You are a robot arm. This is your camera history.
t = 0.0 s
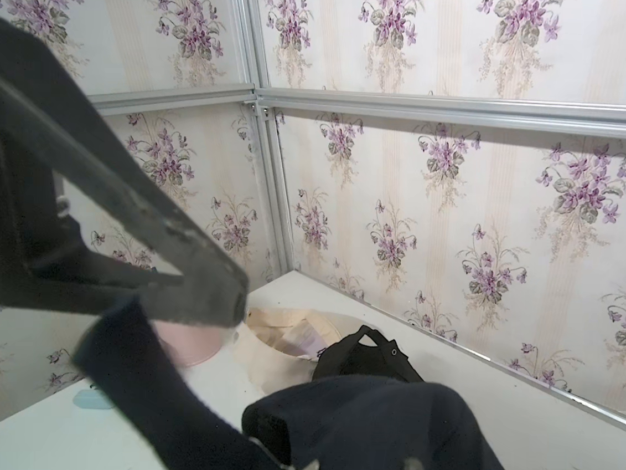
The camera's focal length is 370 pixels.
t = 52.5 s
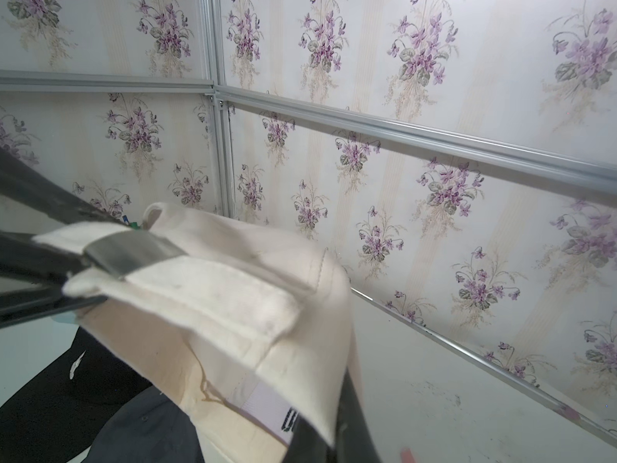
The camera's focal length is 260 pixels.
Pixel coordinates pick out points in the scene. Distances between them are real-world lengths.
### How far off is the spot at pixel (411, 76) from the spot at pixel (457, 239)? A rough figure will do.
About 31 centimeters, straight-line.

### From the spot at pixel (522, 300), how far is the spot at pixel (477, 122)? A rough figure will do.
Around 32 centimeters.

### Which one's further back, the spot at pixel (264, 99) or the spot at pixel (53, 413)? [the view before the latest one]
That's the spot at pixel (264, 99).

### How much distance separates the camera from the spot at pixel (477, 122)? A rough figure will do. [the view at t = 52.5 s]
Looks like 42 centimeters.

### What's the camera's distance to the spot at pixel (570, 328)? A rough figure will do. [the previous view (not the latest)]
50 centimeters from the camera.

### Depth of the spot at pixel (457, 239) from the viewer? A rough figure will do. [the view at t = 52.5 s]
It's 51 centimeters away.

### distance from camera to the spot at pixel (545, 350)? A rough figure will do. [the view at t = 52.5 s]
47 centimeters, roughly.

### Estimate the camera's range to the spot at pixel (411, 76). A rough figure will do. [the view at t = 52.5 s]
Maybe 46 centimeters.

